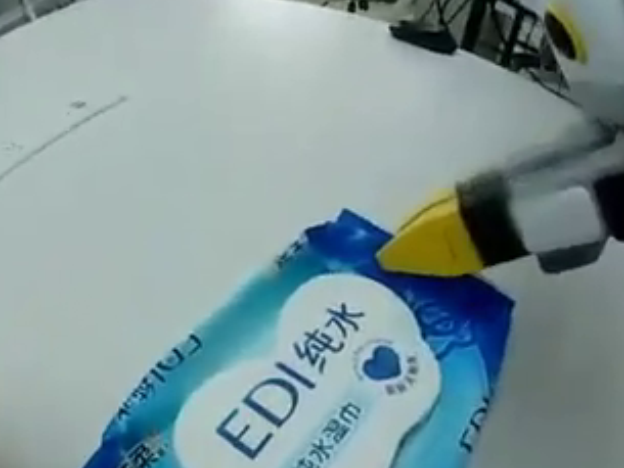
Measured from the camera, the surface at (559, 393) is 8.0in away.
Of the surface at (494, 158) and the surface at (123, 381), the one nearer the lens is the surface at (123, 381).
Of the surface at (140, 250) and the surface at (254, 186), the one farther from the camera is the surface at (254, 186).
The image puts the surface at (17, 227) at a depth of 10.0in.
The surface at (181, 313) has a depth from the camera of 8.4in.
